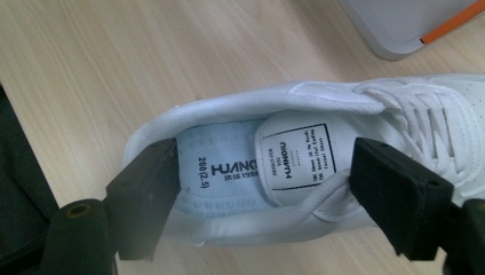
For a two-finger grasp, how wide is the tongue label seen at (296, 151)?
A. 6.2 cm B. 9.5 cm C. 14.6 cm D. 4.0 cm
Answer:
D
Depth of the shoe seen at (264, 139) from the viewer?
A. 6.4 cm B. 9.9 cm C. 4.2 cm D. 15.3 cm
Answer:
D
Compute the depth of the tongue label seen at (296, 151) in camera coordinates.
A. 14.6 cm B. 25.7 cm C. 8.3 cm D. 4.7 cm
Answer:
A
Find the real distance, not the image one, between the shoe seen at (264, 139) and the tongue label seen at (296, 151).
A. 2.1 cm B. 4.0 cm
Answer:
A
